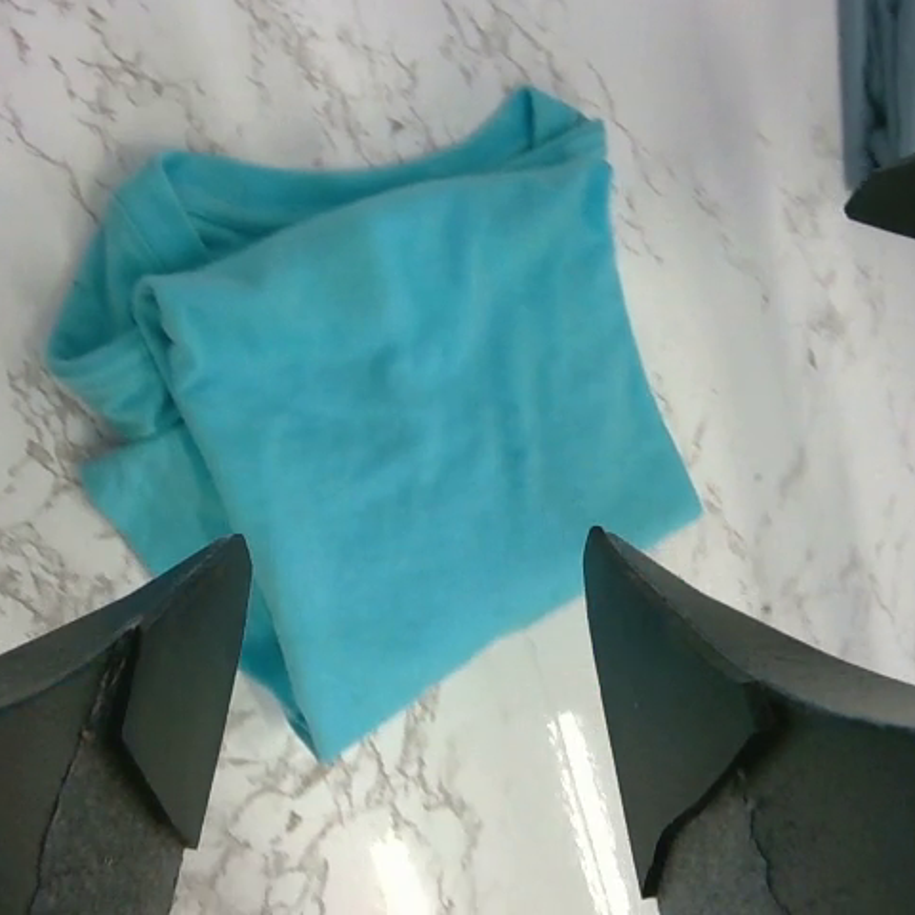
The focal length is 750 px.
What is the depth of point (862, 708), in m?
0.066
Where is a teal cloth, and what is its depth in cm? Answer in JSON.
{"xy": [374, 372], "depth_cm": 26.2}
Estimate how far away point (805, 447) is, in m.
0.442
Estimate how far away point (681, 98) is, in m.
0.363
